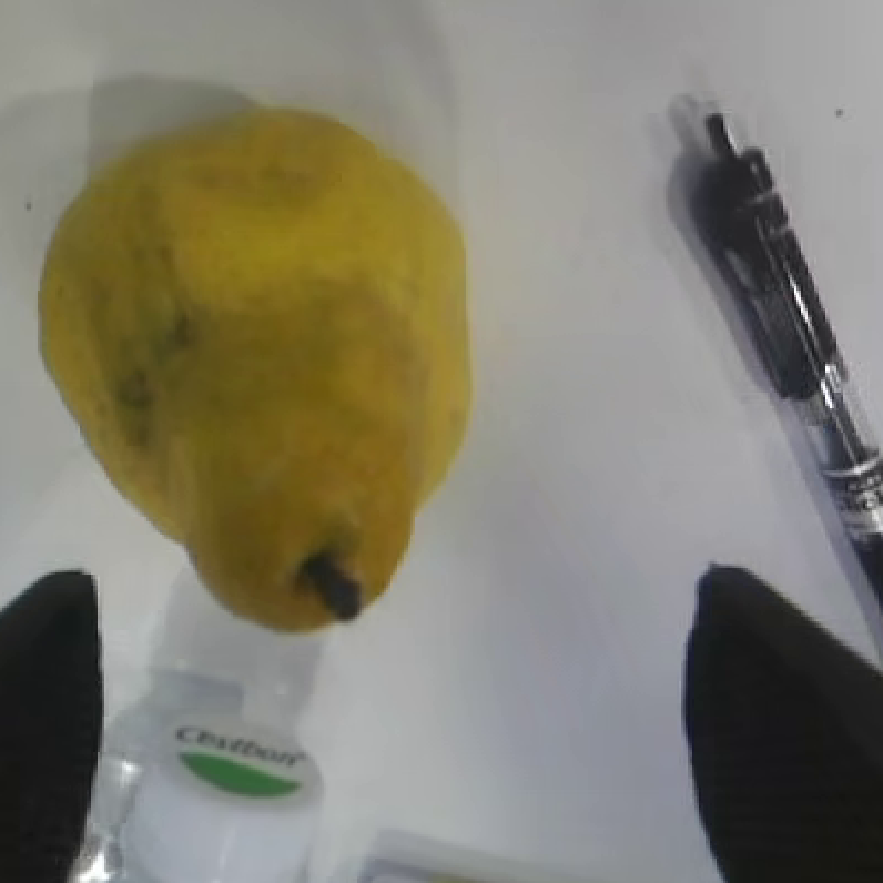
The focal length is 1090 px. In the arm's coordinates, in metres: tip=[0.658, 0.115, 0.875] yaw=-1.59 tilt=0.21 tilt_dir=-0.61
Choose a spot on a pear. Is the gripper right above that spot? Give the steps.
Pear: at (254, 353)
Spot straight below the gripper: (384, 608)
Error right in the image ≈ -0.016 m
Error up in the image ≈ 0.029 m
Image right, in the arm's axes = (cos(yaw), sin(yaw)) = (cos(-1.59), sin(-1.59)) = (-0.019, -1.000)
Image up, in the arm's axes = (-sin(yaw), cos(yaw)) = (1.000, -0.019)
Move = error right × image right + error up × image up = -0.016 × (-0.019, -1.000) + 0.029 × (1.000, -0.019) = (0.029, 0.015) m
Target = tip + move = (0.658, 0.115) + (0.029, 0.015) = (0.687, 0.130) m
Distance to move = √(0.029² + 0.015²) = 0.033 m
Lined up (within 0.02 m)? 0.033 ≥ 0.02, so no
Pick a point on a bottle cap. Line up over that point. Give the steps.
Bottle cap: at (231, 795)
Spot straight below the gripper: (384, 608)
Error right in the image ≈ -0.020 m
Error up in the image ≈ -0.053 m
Image right, in the arm's axes = (cos(yaw), sin(yaw)) = (cos(-1.59), sin(-1.59)) = (-0.019, -1.000)
Image up, in the arm's axes = (-sin(yaw), cos(yaw)) = (1.000, -0.019)
Move = error right × image right + error up × image up = -0.020 × (-0.019, -1.000) + (-0.053) × (1.000, -0.019) = (-0.053, 0.021) m
Target = tip + move = (0.658, 0.115) + (-0.053, 0.021) = (0.605, 0.136) m
Distance to move = √((-0.053)² + 0.021²) = 0.057 m
Lined up to begin with (within 0.02 m)? 0.057 ≥ 0.02, so no
